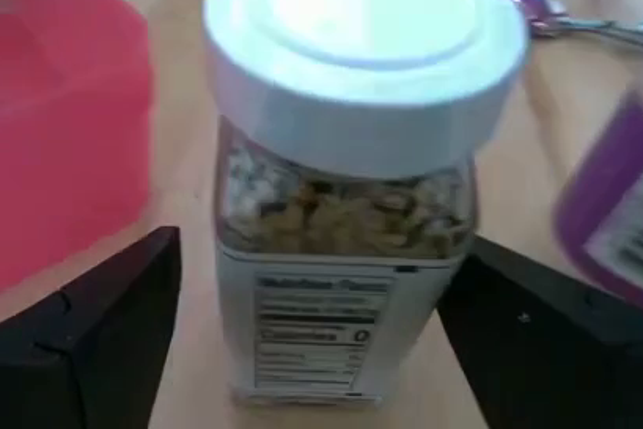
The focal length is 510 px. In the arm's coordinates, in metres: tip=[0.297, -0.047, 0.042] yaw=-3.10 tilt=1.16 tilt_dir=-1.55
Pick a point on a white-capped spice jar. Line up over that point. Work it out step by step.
White-capped spice jar: pixel (351, 162)
Where the gripper would land: (299, 240)
Offset right in the image ≈ 0.000 m
Offset up in the image ≈ -0.020 m, after correcting for the viewing angle (in raw pixels, the point is above the landing spot)
Image right, in the arm's axes = (cos(yaw), sin(yaw)) = (cos(-3.10), sin(-3.10)) = (-0.999, -0.042)
Image up, in the arm's axes = (-sin(yaw), cos(yaw)) = (0.042, -0.999)
Move = offset right × image right + offset up × image up = 0.000 × (-0.999, -0.042) + (-0.020) × (0.042, -0.999) = (-0.001, 0.020) m
Goal = tip + move = (0.297, -0.047) + (-0.001, 0.020) = (0.296, -0.027) m
Distance to move = √((-0.001)² + 0.020²) = 0.02002 m
Already lined up (within 0.02 m)? 0.02002 ≥ 0.02, so no
